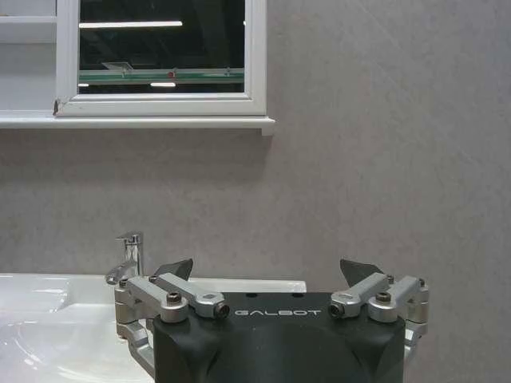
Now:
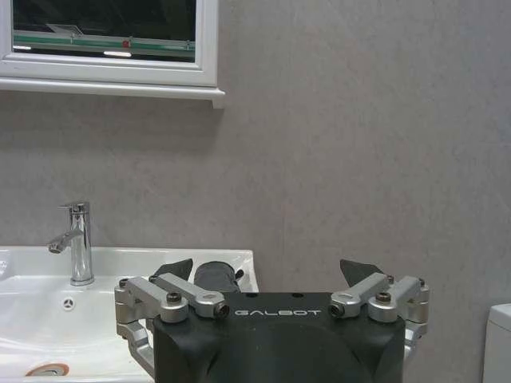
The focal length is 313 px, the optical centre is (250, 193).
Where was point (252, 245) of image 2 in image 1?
[303, 275]
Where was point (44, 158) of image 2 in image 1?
[101, 190]
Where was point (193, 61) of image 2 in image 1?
[242, 91]
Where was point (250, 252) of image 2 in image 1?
[302, 283]
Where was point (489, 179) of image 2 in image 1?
out of view
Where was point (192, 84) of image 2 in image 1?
[242, 114]
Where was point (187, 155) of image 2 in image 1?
[236, 183]
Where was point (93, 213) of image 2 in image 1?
[146, 243]
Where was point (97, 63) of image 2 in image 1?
[150, 99]
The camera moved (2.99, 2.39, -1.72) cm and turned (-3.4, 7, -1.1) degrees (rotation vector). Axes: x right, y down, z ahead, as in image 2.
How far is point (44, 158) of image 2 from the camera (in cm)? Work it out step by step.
Same point in image 1: (101, 190)
Lens distortion: small
With the camera's turn undone = (101, 190) rotated by (3.4, -7, 1.1) degrees = (51, 167)
Shift in y = 167 - 158 = 9 px, too small to triangulate
Depth by eye ≈ 76.7 cm
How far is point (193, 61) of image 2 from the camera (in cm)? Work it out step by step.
Same point in image 1: (242, 91)
Lens distortion: small
With the camera's turn undone = (242, 91) rotated by (3.4, -7, 1.1) degrees = (205, 68)
Shift in x = 205 - 193 = 12 px
Pixels from centre = 205 - 250 = -45 px
Depth = (focal length * move right - pixels from centre * move ahead) / shift = (313 * 2.99 - (-45) * (-1.72)) / 12 = (935.87 - 77.4) / 12 = 858.47 / 12 = 71.5 cm
